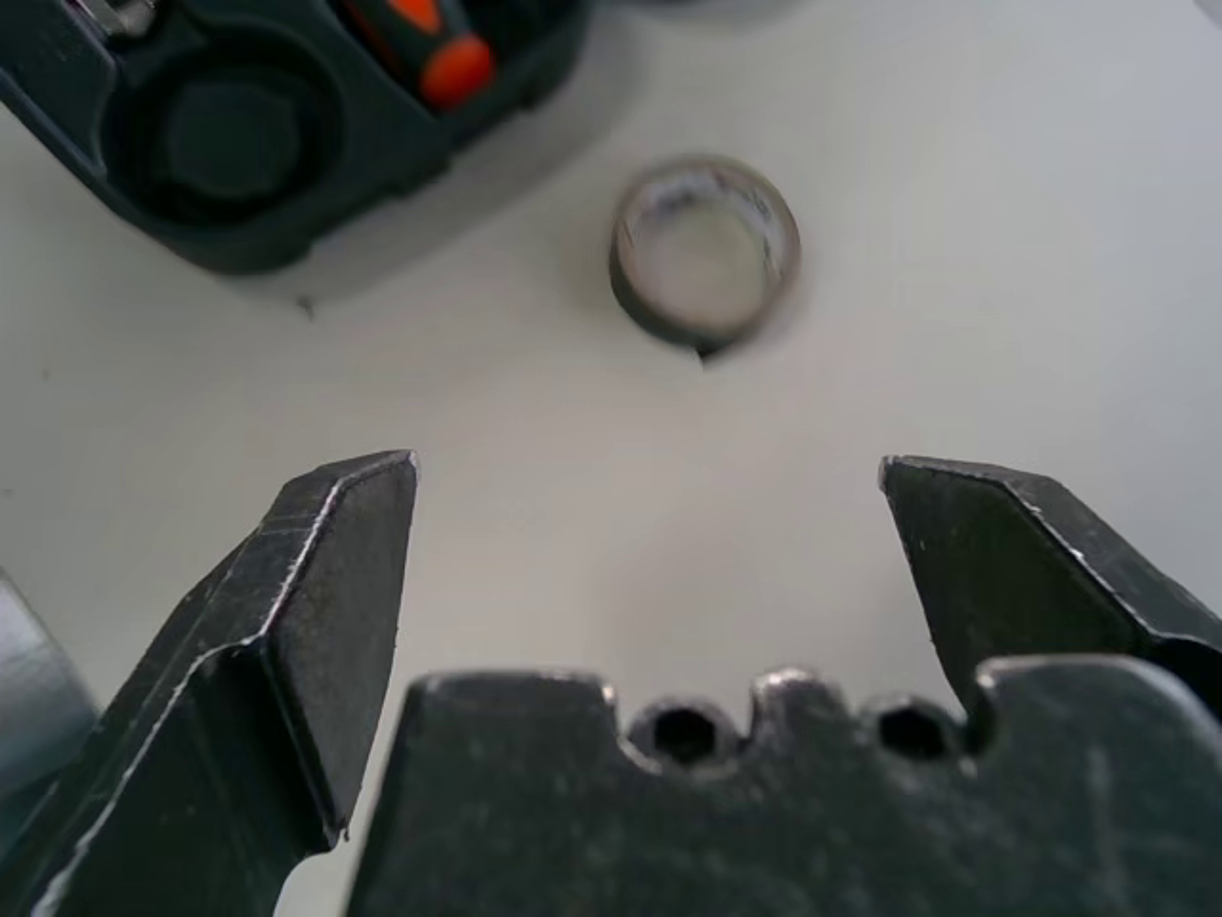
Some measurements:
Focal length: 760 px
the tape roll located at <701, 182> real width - 5.2 centimetres
